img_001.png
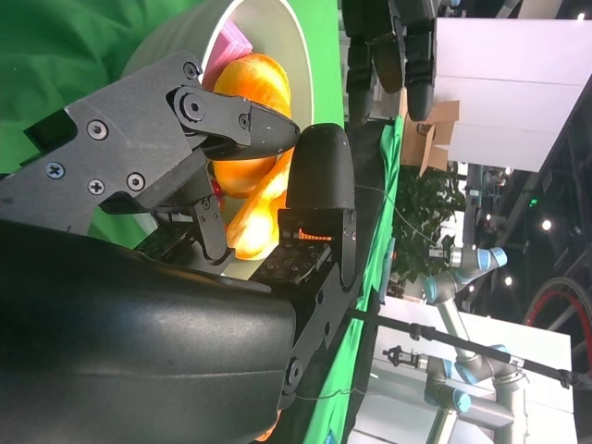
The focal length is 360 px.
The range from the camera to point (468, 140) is 8.5 feet.
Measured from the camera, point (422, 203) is 14.5 feet away.
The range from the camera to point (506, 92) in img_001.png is 7.5 feet.
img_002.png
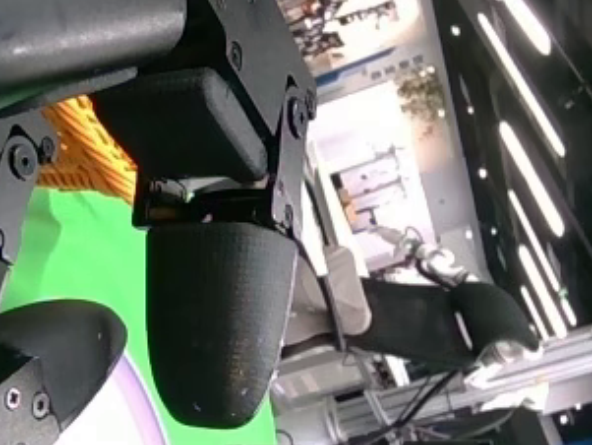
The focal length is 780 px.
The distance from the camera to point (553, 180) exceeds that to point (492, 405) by 10.3 feet.
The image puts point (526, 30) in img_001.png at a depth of 6.6 feet.
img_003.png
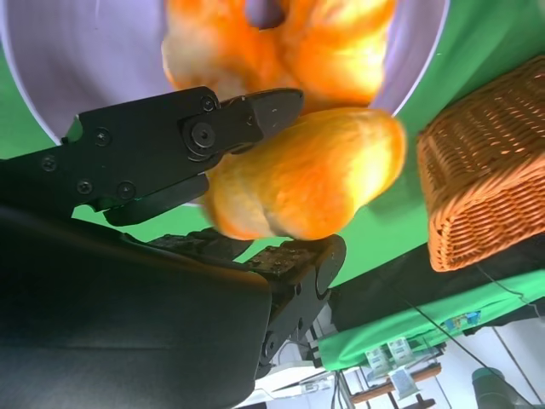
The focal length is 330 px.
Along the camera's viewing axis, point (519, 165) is 0.6 feet out.
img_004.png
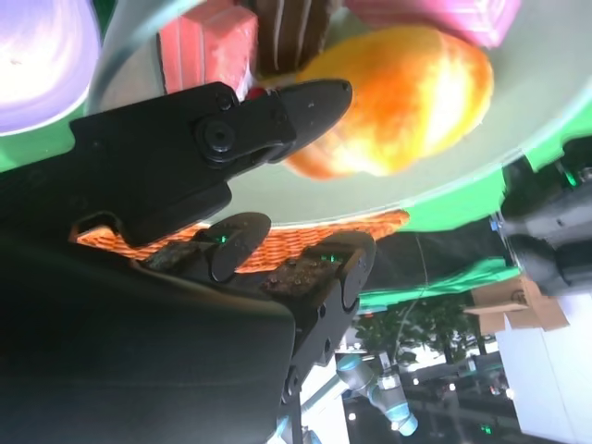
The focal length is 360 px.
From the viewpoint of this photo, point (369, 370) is 5.1 feet away.
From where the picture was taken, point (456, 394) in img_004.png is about 16.1 feet away.
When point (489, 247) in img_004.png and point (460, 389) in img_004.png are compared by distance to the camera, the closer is point (489, 247) in img_004.png.
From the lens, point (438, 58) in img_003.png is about 0.7 feet away.
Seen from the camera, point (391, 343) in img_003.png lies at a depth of 2.6 feet.
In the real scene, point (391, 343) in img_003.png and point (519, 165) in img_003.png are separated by 2.4 feet, point to point.
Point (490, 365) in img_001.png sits 5.3 feet from the camera.
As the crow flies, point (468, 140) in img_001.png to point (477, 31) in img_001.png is 2.5 feet.
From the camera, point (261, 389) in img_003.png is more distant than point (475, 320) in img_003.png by 0.6 feet.
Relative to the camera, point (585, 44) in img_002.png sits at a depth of 18.3 feet.
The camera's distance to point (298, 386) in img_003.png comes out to 3.9 feet.
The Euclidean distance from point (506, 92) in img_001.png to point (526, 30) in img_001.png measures 1.2 feet.
